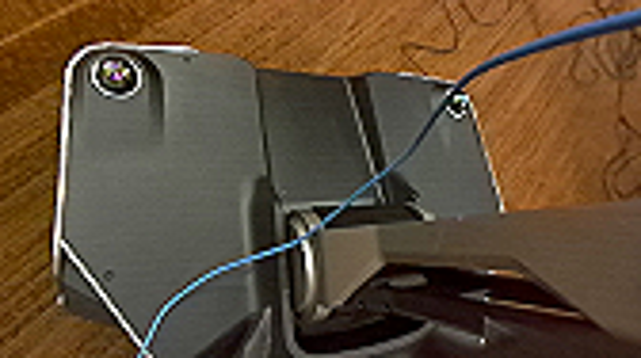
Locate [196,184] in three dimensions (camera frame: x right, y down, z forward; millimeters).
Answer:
(-149, 7, 417)

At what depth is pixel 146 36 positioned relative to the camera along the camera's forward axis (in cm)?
71.8

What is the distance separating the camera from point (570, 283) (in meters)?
0.156

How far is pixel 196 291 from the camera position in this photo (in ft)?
1.245

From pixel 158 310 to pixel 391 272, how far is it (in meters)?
0.245

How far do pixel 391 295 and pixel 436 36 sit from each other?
0.959 m

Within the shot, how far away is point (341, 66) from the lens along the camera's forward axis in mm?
907

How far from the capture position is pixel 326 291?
34.8cm

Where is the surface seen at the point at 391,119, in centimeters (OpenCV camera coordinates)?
(11.8, -9.9, 57.5)

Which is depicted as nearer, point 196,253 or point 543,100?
point 196,253

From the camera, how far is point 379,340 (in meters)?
0.421

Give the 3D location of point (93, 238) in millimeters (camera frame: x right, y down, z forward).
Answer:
(-239, 62, 365)

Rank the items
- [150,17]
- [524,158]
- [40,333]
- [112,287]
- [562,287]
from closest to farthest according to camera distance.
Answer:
1. [562,287]
2. [112,287]
3. [40,333]
4. [150,17]
5. [524,158]

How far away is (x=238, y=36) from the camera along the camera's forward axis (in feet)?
2.637

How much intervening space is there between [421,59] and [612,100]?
0.949 meters

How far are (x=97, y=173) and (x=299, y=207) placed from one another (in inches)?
9.63

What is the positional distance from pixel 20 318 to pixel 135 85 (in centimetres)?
44.3

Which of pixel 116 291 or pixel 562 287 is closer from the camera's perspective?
pixel 562 287

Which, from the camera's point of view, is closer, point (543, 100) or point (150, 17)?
point (150, 17)

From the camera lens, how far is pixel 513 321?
213mm

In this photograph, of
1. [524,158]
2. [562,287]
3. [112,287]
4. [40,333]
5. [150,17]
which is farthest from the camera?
[524,158]

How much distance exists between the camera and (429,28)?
104.8 centimetres

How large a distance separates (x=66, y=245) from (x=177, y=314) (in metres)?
0.131
